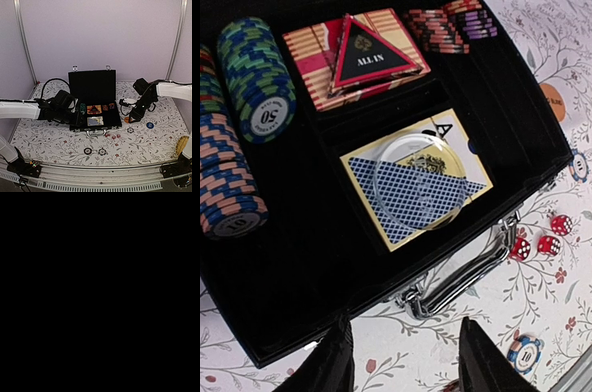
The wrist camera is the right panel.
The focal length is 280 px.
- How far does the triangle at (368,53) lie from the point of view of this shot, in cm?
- 17 centimetres from the camera.
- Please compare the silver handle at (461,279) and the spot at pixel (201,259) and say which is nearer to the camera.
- It looks like the spot at pixel (201,259) is nearer.
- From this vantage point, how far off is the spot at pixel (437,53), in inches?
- Depth: 8 inches.
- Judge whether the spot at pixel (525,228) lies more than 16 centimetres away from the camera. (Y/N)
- Y
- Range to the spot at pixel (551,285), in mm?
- Roughly 234 millimetres.
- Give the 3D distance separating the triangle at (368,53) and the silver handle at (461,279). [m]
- That's roughly 0.17 metres.
